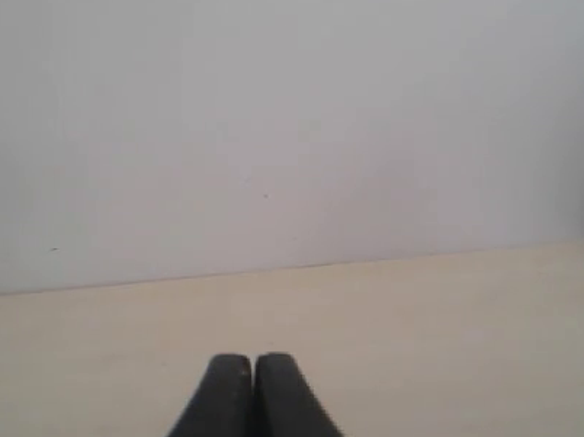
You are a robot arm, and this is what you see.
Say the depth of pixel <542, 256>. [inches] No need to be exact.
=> 30
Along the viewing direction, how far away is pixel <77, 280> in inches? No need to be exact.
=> 28
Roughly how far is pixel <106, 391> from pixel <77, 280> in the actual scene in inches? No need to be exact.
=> 8
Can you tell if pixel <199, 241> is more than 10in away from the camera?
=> yes
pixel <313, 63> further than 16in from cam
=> yes
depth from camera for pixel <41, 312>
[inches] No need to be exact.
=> 26
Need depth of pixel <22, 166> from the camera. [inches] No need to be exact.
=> 25
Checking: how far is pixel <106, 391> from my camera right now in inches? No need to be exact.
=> 21
